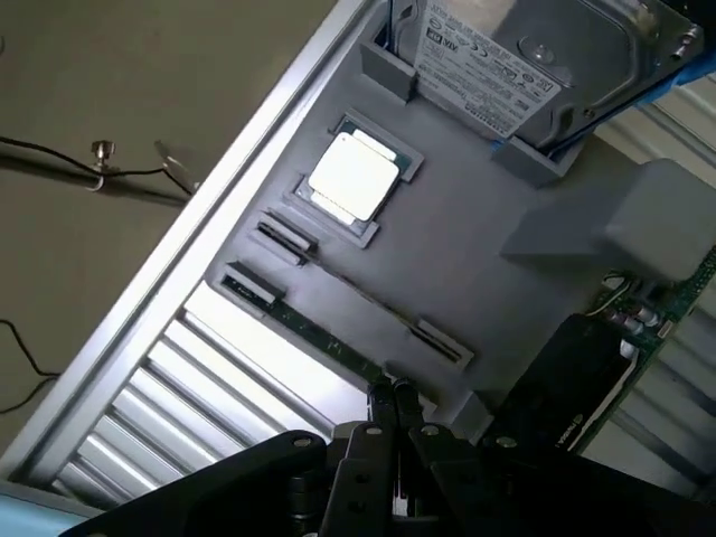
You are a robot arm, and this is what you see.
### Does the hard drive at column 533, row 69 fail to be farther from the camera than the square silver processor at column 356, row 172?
Yes

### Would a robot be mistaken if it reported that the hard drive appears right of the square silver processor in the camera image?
No

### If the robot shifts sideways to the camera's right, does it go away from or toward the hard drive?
Toward

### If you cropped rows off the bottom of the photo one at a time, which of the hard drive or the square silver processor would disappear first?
The square silver processor

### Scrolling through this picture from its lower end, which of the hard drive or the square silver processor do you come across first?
The square silver processor

